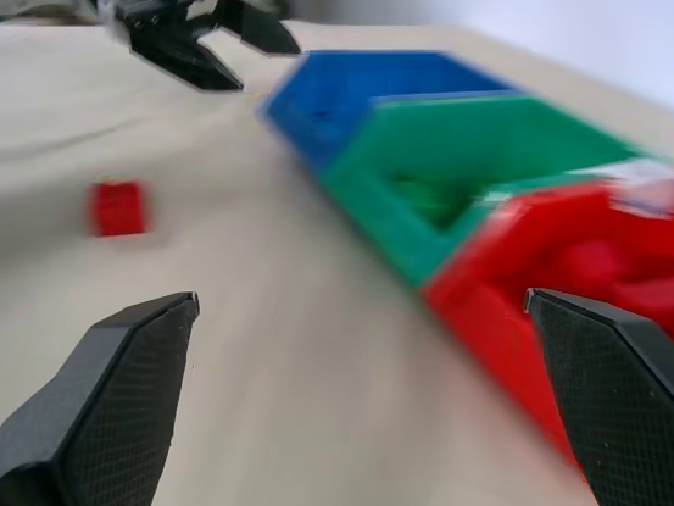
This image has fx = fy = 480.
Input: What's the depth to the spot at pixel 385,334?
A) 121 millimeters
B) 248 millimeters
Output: B
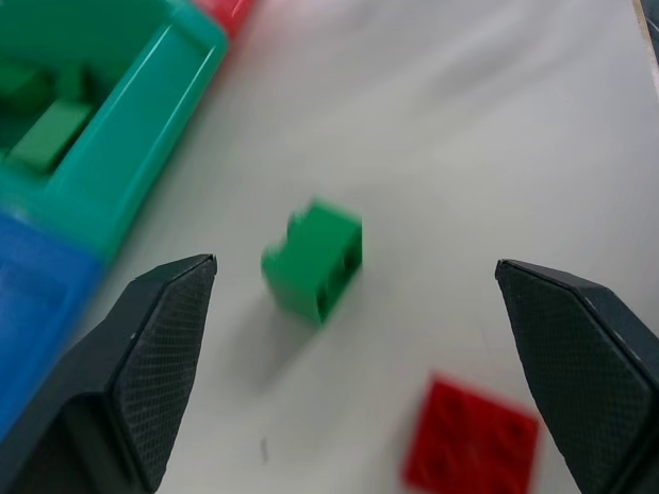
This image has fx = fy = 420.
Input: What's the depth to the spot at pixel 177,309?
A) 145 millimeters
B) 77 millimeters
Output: B
